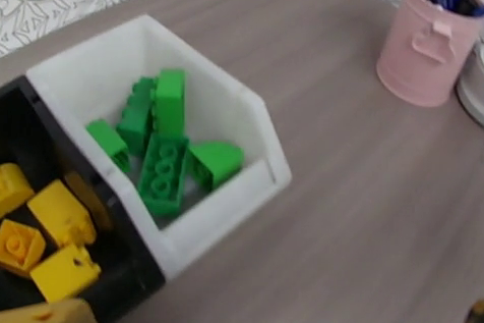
In a Ken Burns effect going from the green lego at (166, 160) to the yellow lego at (2, 190), does the view drift right or left? Left
Sweeping across the picture rightward, which of the yellow lego at (2, 190) or the green lego at (166, 160) gets touched first? The yellow lego
